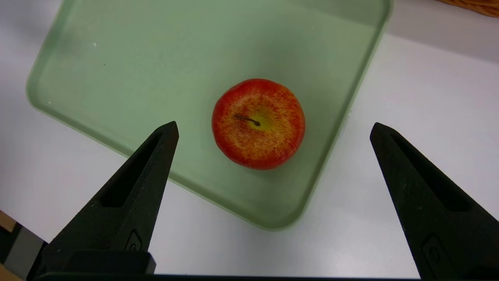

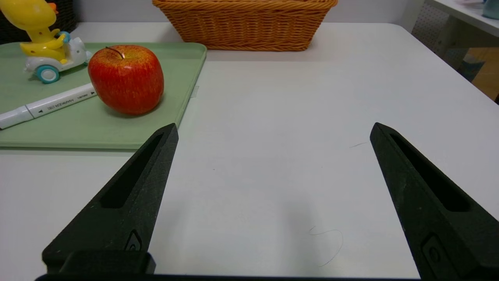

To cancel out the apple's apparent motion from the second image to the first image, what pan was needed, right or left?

Right

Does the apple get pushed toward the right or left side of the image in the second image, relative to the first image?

Left

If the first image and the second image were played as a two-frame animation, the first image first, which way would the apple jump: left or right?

Left

